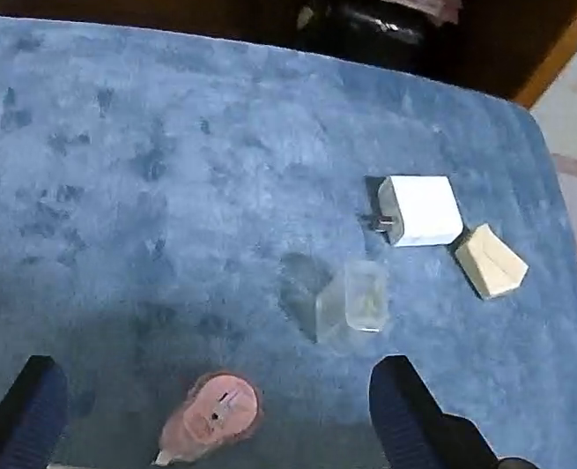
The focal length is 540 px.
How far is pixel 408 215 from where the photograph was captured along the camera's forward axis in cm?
41.4

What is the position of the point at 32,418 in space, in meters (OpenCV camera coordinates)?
(-0.047, 0.035, 0.089)

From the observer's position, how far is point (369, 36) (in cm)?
103.5

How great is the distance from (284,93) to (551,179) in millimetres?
294

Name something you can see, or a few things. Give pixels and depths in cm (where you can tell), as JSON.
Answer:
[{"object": "pink tape dispenser", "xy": [215, 417], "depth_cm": 31.8}, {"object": "white plug adapter", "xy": [417, 209], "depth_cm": 41.8}, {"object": "beige block", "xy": [488, 256], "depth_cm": 42.5}, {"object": "clear cup", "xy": [349, 307]}]

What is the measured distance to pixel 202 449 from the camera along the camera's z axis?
12.28 inches

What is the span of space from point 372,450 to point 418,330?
99mm

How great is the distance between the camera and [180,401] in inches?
13.08

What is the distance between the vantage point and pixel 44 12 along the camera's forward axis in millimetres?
1310

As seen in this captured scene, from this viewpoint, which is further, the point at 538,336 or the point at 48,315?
the point at 538,336

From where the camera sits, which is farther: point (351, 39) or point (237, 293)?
point (351, 39)

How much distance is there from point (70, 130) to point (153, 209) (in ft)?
0.324

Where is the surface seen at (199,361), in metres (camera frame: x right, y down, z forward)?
(-0.057, 0.084, 0.348)

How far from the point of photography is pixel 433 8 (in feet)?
3.237

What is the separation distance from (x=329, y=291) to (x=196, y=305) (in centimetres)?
9.1

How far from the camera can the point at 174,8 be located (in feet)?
4.714

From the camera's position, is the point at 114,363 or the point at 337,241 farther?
the point at 337,241

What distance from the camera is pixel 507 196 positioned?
0.492m
